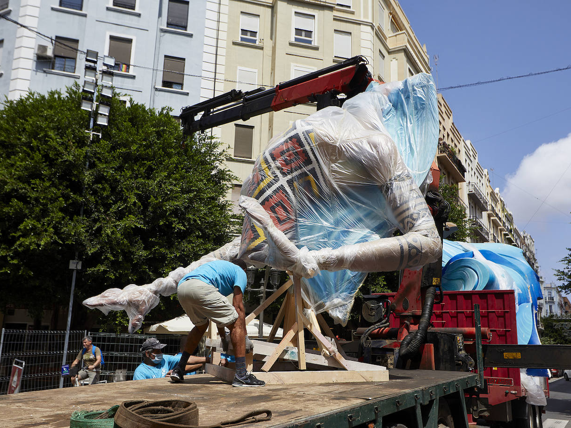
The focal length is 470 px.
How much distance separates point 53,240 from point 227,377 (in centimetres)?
891

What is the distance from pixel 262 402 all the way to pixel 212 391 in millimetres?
738

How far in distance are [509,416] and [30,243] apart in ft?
34.0

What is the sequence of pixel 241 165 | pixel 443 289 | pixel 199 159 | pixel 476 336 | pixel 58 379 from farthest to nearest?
pixel 241 165 → pixel 199 159 → pixel 58 379 → pixel 443 289 → pixel 476 336

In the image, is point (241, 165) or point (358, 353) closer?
point (358, 353)

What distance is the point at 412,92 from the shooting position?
5140mm

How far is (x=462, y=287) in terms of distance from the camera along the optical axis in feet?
26.8

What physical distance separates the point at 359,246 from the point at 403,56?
25.1 metres

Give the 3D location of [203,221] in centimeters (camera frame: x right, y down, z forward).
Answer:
(-245, 23, 1416)

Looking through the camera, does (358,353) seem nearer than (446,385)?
No

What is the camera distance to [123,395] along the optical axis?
3.72 m

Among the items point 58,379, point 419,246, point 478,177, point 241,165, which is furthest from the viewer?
point 478,177

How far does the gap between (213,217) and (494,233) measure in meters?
51.8

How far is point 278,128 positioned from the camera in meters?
20.9

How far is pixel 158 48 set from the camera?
20.5m

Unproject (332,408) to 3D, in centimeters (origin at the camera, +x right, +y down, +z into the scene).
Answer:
(29, 117, 286)

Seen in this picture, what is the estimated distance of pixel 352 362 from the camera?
4401 millimetres

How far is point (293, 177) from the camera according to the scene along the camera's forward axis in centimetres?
455

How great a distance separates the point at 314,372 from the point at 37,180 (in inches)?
395

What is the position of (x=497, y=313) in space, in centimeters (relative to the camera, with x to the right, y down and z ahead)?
(315, 148, 701)

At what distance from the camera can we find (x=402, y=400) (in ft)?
11.5

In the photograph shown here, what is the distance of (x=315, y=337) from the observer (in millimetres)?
4353

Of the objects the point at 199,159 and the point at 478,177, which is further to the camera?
the point at 478,177
